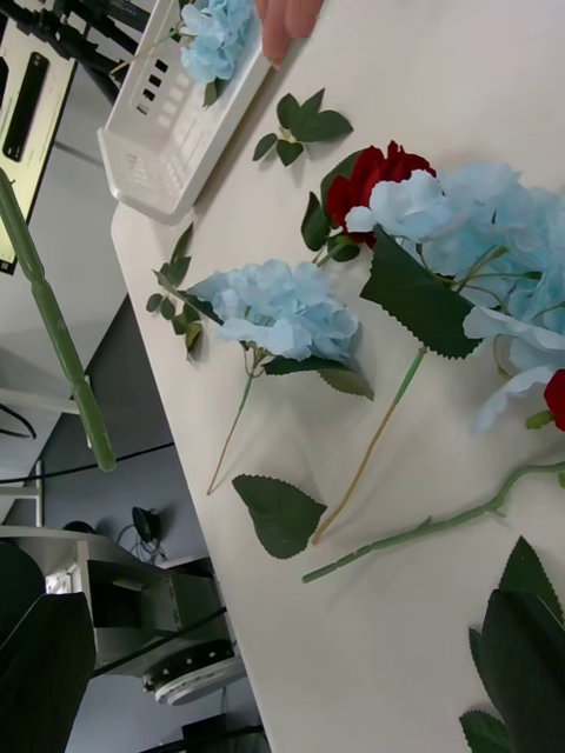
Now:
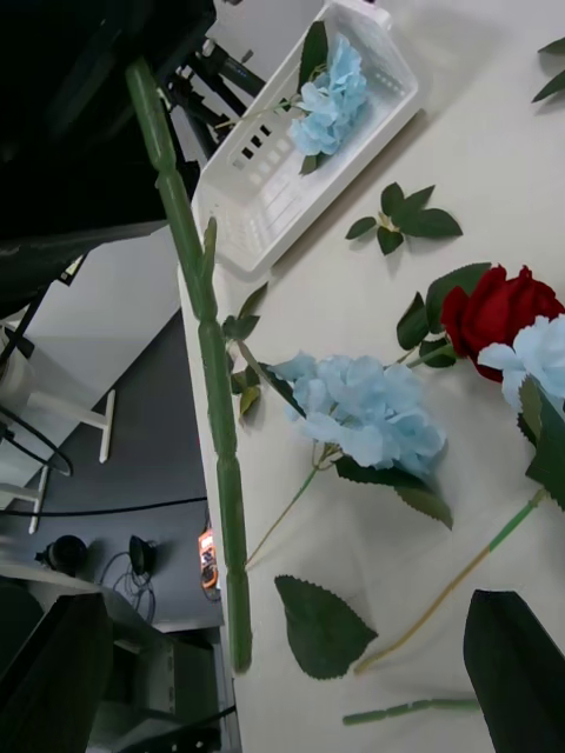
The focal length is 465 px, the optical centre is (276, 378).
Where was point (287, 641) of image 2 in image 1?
[256, 536]
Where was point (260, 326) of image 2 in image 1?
[192, 265]
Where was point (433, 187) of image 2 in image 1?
[323, 90]
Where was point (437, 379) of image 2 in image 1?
[346, 271]
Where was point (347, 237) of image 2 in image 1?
[254, 158]
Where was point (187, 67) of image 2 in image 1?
[72, 14]
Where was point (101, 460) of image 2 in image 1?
[89, 445]
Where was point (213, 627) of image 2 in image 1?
[208, 556]
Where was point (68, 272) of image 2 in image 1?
[8, 260]
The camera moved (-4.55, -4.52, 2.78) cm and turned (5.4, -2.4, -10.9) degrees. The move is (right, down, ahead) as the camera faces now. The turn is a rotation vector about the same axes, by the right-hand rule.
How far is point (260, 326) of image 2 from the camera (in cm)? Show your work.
Match in image 1: (192, 265)
Lens distortion: small
Corrected for the turn = (192, 265) rotated by (-5.4, 2.4, 10.9) degrees = (231, 299)
Shift in x = 231 − 260 = -29 px
Pixels from centre = 231 − 276 = -45 px
Depth = (focal length × move right − pixels from centre × move ahead) / shift = (465 × (-4.55) − (-45) × 2.78) / (-29) = (-2115.75 − (-125.1)) / (-29) = -1990.65 / (-29) = 68.6 cm
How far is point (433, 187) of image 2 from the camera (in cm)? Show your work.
Match in image 1: (323, 90)
Lens distortion: small
Corrected for the turn = (323, 90) rotated by (-5.4, 2.4, 10.9) degrees = (387, 160)
Shift in x = 387 − 433 = -46 px
Pixels from centre = 387 − 276 = 111 px
Depth = (focal length × move right − pixels from centre × move ahead) / shift = (465 × (-4.55) − 111 × 2.78) / (-46) = (-2115.75 − 308.58) / (-46) = -2424.33 / (-46) = 52.7 cm
